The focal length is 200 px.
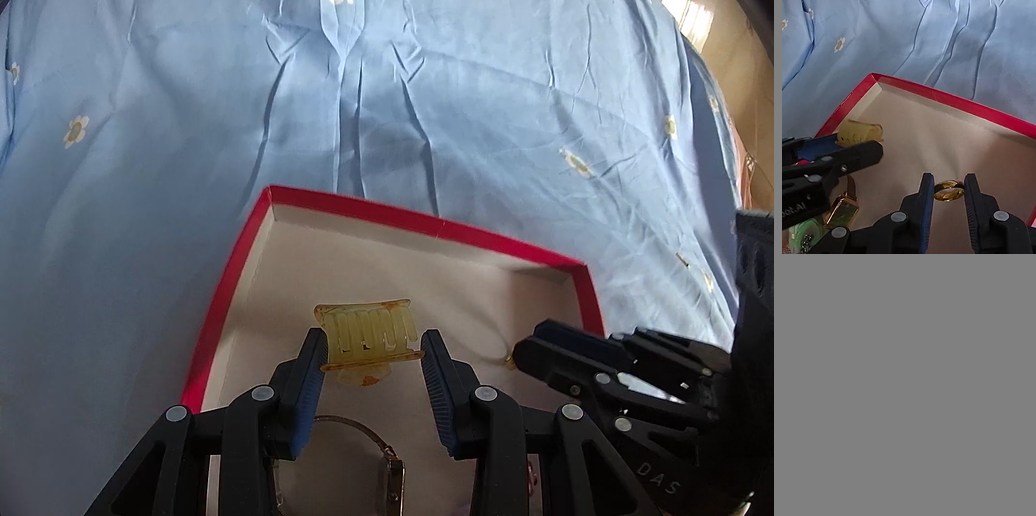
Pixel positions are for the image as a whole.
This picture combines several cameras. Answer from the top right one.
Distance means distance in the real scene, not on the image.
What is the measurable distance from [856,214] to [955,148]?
0.104 meters

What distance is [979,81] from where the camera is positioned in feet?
0.616

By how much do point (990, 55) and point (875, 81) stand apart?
0.449 ft

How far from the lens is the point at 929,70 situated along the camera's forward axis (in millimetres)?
256

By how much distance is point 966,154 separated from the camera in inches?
5.77

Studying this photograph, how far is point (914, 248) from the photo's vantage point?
0.066m

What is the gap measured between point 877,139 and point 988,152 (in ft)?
0.298

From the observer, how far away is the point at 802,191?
8.1cm

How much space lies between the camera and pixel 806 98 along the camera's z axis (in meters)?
0.391

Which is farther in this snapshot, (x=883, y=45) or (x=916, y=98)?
(x=883, y=45)

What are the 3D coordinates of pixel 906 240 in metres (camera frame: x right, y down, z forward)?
(-0.003, 0.046, 0.071)

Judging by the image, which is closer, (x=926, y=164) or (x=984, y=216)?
(x=984, y=216)

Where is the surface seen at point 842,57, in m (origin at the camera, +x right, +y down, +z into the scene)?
(-0.157, -0.153, 0.410)

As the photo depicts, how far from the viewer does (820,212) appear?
85 mm

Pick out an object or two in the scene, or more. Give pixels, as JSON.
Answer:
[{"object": "ring", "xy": [948, 190]}]

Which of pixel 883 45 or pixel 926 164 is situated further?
pixel 883 45

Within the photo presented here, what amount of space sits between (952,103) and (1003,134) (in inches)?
1.91

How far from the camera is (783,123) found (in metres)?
0.396
